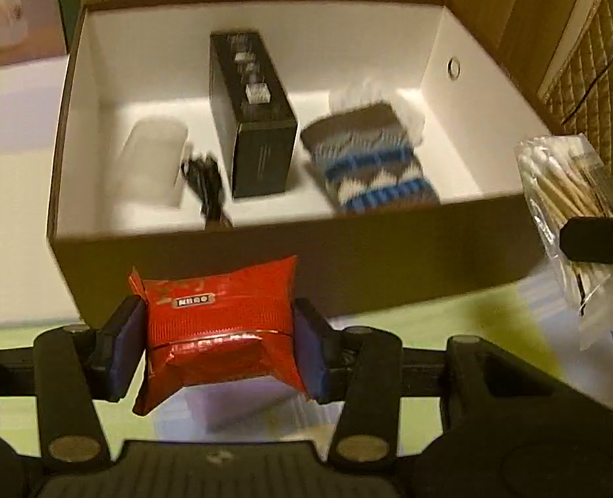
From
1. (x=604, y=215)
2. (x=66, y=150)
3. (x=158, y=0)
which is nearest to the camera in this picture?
(x=604, y=215)

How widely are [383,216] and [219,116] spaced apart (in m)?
0.200

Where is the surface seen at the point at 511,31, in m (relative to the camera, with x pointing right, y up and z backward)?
(0.427, 0.412, -0.853)

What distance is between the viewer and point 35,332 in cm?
29.6

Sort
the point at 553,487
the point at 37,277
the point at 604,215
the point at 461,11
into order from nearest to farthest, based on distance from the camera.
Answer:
the point at 553,487, the point at 604,215, the point at 37,277, the point at 461,11

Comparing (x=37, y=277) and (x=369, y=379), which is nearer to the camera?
(x=369, y=379)

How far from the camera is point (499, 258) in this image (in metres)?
0.338

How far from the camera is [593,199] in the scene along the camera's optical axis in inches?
7.49

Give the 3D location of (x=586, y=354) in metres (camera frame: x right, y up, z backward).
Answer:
(0.236, -0.093, -0.357)

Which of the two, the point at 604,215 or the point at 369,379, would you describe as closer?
the point at 369,379

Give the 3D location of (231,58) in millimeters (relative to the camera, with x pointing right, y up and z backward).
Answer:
(-57, 152, -367)

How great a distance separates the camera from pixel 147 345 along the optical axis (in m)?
0.139

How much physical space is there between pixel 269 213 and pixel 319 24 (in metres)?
0.182

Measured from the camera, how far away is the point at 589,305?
0.190 metres

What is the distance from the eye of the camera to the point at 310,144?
1.223ft

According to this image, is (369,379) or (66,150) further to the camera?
(66,150)

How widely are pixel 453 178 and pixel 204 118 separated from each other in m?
0.240

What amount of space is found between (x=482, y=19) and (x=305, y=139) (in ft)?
2.073

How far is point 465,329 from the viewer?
35.7cm

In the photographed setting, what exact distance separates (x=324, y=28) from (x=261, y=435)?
0.344 meters

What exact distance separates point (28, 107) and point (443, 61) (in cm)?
42.0

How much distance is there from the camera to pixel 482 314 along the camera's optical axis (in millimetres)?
367

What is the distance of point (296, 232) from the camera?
0.241 m
